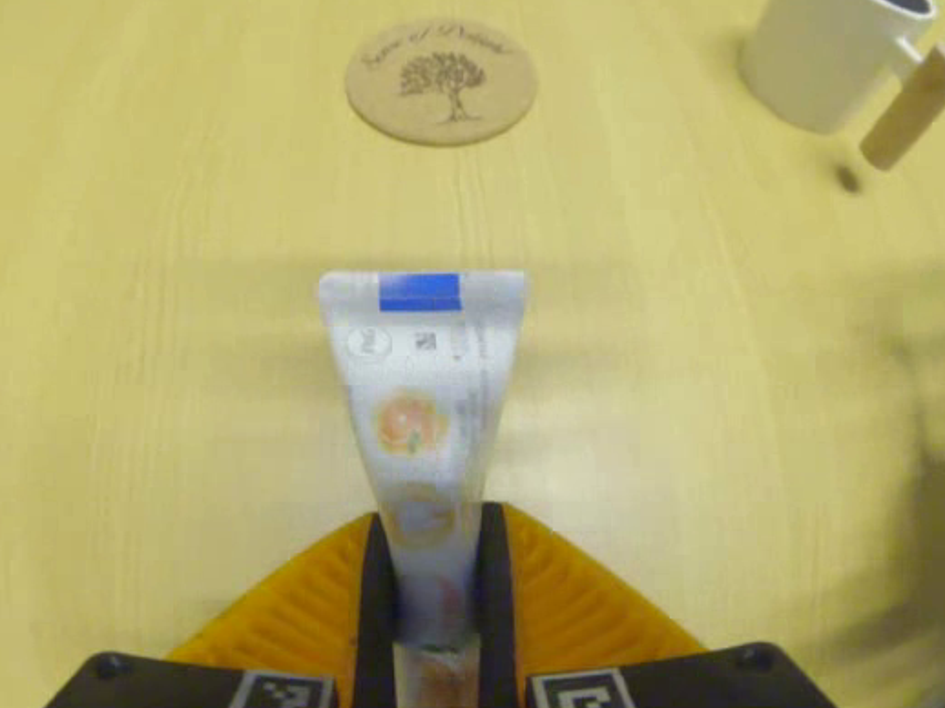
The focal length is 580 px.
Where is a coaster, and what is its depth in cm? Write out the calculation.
Pixel: (440, 73)
Edges: (345, 82), (535, 82)
Apparent size = 535 - 345 = 190 px
True size ≈ 9.7 cm
Distance from the camera = focal length * true size / apparent size = 580 * 9.7 / 190 = 29.6 cm
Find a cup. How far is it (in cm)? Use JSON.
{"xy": [845, 19], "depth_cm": 21.4}
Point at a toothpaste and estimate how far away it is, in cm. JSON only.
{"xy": [407, 406], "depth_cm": 10.7}
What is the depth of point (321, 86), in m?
0.280
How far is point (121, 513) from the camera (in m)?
0.176
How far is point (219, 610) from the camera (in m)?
0.161
